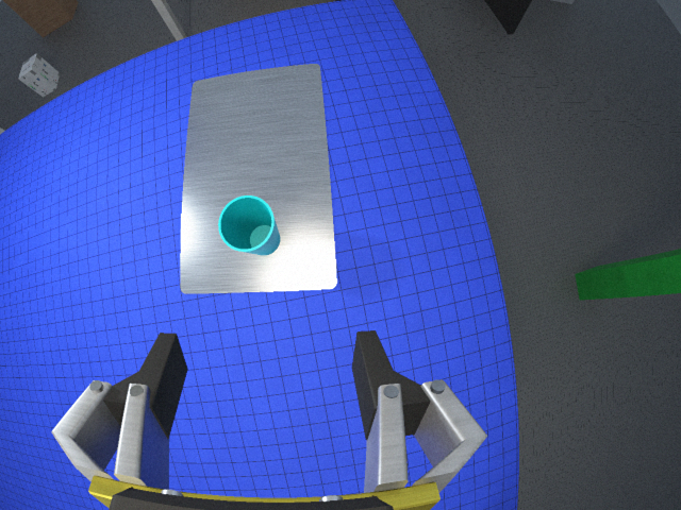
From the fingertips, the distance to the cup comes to 392 millimetres.
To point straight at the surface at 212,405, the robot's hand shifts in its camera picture down.
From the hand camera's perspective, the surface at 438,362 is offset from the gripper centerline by 280 millimetres down.
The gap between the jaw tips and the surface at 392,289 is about 398 millimetres.
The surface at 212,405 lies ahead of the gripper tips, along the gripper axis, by 224 millimetres.
